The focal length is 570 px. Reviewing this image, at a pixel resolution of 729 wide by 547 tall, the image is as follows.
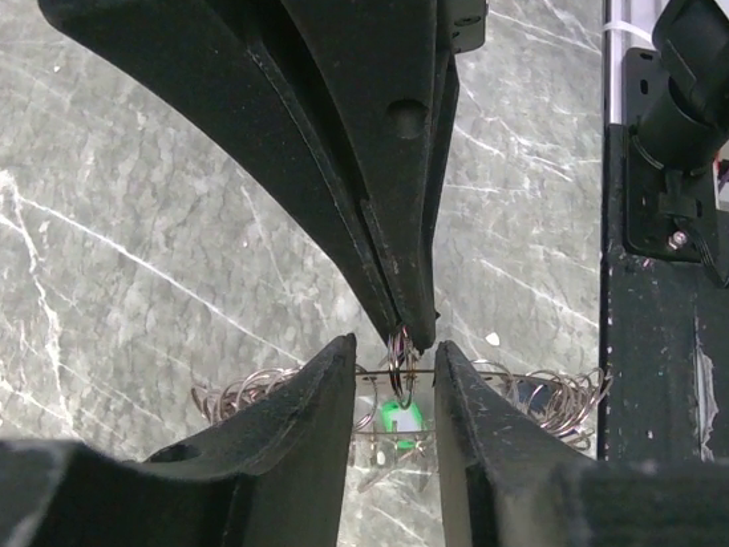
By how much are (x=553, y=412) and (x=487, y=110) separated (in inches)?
9.60

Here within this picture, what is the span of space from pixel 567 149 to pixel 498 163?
6.0 cm

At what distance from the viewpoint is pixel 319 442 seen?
0.310ft

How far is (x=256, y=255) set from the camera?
40.3 centimetres

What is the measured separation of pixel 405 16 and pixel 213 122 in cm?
3.9

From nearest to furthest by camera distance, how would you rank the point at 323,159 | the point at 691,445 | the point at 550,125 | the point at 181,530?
the point at 181,530 < the point at 323,159 < the point at 691,445 < the point at 550,125

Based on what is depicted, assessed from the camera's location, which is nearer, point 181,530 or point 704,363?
point 181,530

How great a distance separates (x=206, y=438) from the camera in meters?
0.086

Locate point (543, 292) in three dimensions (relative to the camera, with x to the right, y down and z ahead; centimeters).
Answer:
(12.6, 1.4, 39.2)

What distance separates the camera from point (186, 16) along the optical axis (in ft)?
0.258

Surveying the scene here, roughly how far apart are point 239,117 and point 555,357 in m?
0.320

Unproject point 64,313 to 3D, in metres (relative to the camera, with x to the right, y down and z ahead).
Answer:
(-0.192, 0.026, 0.386)

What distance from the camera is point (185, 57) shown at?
8.7cm

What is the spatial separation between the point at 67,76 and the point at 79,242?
14.9 centimetres

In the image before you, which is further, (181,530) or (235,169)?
(235,169)

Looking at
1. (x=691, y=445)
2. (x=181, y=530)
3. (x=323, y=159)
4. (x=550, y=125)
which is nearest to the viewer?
(x=181, y=530)

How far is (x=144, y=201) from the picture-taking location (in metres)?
0.421

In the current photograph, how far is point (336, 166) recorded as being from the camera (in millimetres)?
115

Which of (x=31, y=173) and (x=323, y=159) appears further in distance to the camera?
(x=31, y=173)

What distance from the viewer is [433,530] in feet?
1.080

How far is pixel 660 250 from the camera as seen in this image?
39.4 cm

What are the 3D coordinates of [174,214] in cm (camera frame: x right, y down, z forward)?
(-13.2, -4.1, 41.7)

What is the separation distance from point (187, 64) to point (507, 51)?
0.454m
